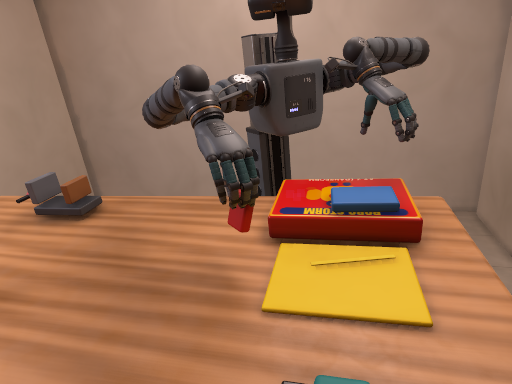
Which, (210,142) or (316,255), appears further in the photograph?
(316,255)

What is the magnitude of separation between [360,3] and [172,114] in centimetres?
170.9

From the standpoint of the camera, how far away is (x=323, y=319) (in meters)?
0.47

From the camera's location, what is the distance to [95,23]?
2287 mm

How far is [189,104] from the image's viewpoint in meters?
0.55

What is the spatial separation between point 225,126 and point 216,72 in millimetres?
1841

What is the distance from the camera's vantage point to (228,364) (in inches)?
16.47

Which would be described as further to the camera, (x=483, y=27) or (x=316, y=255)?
(x=483, y=27)

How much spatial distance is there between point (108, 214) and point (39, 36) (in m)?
2.16

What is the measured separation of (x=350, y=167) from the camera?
227.5 cm

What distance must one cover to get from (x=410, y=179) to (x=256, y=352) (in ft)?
6.86

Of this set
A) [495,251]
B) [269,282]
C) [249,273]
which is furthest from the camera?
[495,251]

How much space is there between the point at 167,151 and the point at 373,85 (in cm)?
204.1

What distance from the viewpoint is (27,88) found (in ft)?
7.31

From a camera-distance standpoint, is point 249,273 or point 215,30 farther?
point 215,30

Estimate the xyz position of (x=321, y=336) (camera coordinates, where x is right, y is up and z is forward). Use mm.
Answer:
(90, -199, 445)

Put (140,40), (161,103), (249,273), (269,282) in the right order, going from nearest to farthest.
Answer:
(269,282) → (249,273) → (161,103) → (140,40)

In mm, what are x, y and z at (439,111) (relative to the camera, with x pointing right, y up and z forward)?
(1139, 500, 2009)

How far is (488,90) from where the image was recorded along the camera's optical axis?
1.91 m

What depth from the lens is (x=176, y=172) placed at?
2615 millimetres

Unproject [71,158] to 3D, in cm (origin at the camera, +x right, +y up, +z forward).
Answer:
(-147.9, 26.9, 259.5)

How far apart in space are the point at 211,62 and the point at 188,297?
198.2 centimetres

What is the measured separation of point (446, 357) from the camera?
1.302 ft
